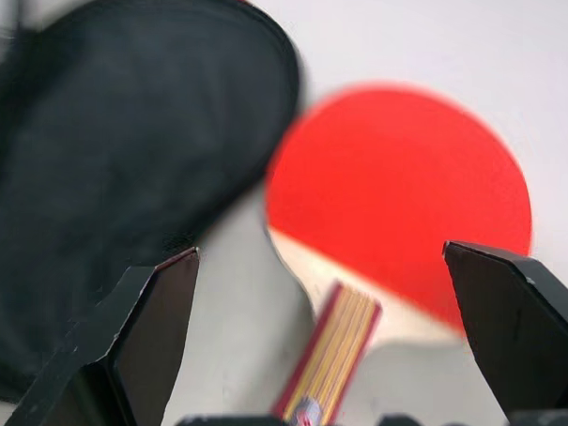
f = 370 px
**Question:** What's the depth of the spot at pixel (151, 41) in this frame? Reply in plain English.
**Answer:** The spot at pixel (151, 41) has a depth from the camera of 0.245 metres.

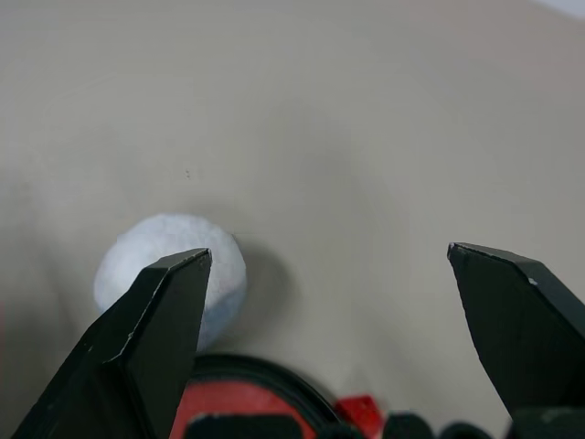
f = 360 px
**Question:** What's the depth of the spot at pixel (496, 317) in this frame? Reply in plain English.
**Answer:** The spot at pixel (496, 317) has a depth from the camera of 0.080 metres.

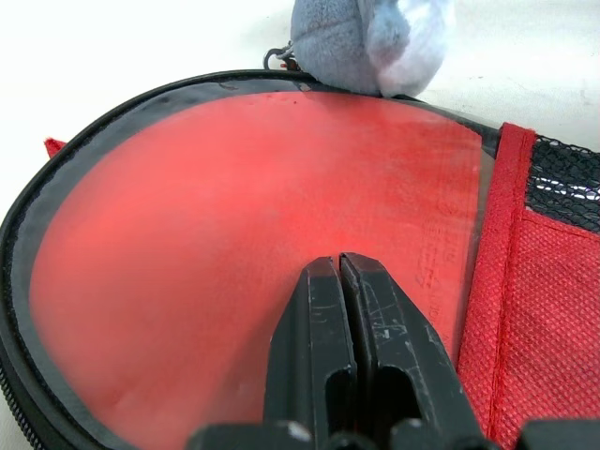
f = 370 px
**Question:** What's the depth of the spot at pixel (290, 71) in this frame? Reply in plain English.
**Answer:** The spot at pixel (290, 71) has a depth from the camera of 0.169 metres.

